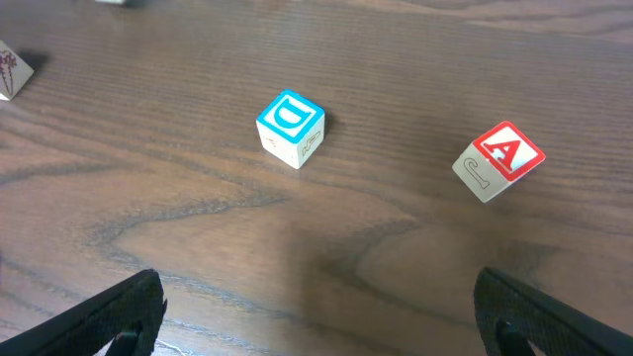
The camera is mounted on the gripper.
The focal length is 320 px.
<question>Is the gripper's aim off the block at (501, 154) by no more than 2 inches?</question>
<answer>No.</answer>
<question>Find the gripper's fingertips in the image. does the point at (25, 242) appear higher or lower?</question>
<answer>Higher.</answer>
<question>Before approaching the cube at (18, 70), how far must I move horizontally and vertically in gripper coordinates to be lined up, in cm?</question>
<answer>21.1 to the left; 4.6 up</answer>
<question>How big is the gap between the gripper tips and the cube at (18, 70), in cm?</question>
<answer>27.0</answer>
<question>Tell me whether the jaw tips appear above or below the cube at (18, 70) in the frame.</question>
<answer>Below.</answer>
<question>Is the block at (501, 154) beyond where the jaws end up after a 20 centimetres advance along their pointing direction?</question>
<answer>No.</answer>
